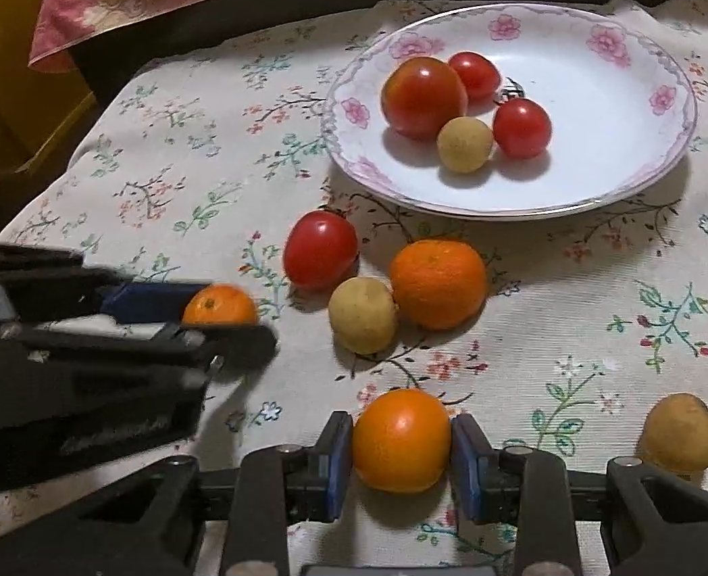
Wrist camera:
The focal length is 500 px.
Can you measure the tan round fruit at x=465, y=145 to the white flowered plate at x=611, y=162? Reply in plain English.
They're about 7.0 centimetres apart.
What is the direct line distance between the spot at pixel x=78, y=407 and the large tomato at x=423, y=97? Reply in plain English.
Looks like 19.4 centimetres.
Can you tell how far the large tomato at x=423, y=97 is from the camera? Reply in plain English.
Approximately 22.5 centimetres.
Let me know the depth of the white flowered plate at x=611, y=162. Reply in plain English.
Roughly 20.6 centimetres.
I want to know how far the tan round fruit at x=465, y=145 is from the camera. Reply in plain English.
That's 21.6 centimetres.
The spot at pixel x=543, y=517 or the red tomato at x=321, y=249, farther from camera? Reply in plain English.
Probably the red tomato at x=321, y=249.
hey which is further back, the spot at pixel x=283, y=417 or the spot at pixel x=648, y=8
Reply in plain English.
The spot at pixel x=648, y=8, by depth.
